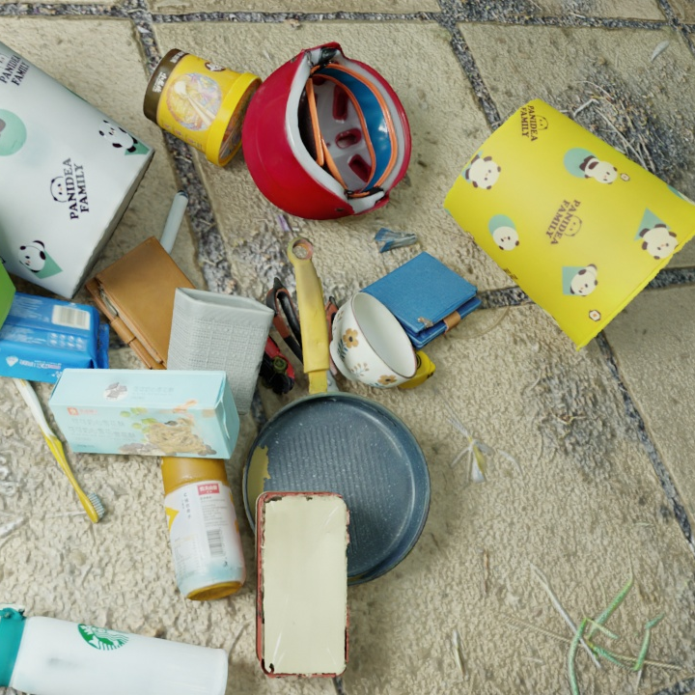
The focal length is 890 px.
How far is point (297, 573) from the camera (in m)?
0.797
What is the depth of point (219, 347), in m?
0.879
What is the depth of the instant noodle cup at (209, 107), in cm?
109.5
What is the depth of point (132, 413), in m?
0.837
